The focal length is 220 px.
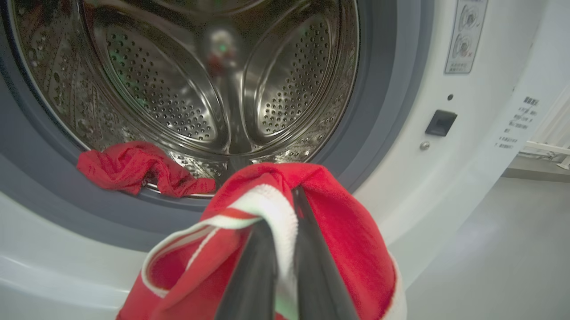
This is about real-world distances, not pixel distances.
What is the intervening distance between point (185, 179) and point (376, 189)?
0.738ft

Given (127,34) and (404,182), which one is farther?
(127,34)

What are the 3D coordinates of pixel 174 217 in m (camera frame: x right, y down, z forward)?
(-0.118, 0.048, 0.228)

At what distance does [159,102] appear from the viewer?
1.579 feet

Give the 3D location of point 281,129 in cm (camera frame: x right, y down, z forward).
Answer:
(-1.1, -10.6, 52.9)

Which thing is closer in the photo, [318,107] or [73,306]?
[73,306]

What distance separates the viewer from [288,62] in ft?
1.527

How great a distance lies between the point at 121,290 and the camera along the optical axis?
0.228 meters

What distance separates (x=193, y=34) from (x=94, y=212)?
0.389 m

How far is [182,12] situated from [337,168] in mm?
429

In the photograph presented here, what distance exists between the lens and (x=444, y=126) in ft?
0.631

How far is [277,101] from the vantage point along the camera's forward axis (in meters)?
0.505

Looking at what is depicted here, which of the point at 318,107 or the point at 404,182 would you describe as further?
the point at 318,107

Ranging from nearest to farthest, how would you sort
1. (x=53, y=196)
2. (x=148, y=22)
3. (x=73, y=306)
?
(x=53, y=196) → (x=73, y=306) → (x=148, y=22)

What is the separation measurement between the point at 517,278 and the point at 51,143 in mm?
1199

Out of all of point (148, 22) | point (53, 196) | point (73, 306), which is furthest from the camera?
point (148, 22)

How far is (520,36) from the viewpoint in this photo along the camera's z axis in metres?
0.147

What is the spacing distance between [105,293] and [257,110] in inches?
16.38

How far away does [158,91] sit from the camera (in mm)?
471

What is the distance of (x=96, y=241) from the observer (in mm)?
194

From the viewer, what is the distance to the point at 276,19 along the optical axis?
0.418 m

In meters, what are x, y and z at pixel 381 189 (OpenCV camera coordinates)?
(0.099, 0.018, 0.223)

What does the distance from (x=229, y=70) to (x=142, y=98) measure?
20.7cm
